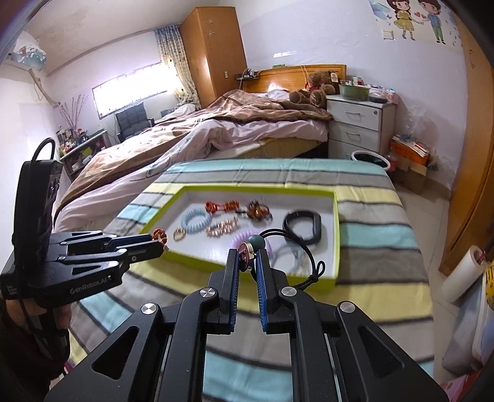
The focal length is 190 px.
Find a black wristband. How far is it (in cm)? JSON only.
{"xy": [297, 214], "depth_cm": 27.3}
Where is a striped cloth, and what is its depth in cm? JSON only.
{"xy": [383, 275], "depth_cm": 17.2}
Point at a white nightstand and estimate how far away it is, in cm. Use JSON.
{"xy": [361, 126], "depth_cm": 92.6}
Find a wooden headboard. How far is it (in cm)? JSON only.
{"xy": [290, 79], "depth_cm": 157.6}
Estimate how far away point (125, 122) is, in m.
2.077
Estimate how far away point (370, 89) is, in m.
0.850
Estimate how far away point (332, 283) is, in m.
0.166
